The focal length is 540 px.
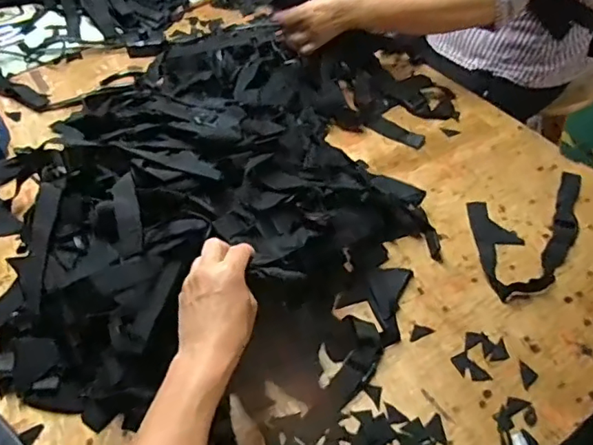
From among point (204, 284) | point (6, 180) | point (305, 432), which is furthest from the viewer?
point (6, 180)

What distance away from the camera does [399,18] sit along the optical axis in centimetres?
80.1

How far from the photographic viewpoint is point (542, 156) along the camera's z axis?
0.789 meters

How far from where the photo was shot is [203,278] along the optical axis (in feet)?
1.485

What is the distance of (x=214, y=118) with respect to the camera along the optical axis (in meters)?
0.693

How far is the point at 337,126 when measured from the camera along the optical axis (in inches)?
33.15

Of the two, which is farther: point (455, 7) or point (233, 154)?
point (455, 7)

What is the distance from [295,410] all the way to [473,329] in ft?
0.718

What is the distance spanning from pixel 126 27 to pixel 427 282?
31.14 inches

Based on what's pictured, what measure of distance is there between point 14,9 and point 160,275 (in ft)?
3.117

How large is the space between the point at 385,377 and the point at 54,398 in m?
0.352

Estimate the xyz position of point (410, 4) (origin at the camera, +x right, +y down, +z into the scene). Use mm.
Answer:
(167, -319, 792)

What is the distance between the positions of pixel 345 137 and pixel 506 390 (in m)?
0.434

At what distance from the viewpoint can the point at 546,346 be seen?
23.64 inches

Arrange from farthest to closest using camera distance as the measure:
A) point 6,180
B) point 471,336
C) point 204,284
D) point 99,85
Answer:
point 99,85
point 6,180
point 471,336
point 204,284

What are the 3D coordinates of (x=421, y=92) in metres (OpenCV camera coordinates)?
(0.204, -0.212, 0.882)

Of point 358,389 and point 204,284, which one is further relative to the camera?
point 358,389

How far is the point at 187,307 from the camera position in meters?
0.461

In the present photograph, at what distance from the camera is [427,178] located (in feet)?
2.520

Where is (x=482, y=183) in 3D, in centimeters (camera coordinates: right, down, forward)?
(26.0, -5.4, 75.5)

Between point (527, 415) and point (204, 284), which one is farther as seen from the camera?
point (527, 415)

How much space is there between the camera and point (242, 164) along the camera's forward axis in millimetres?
639

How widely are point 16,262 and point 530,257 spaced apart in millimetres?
608
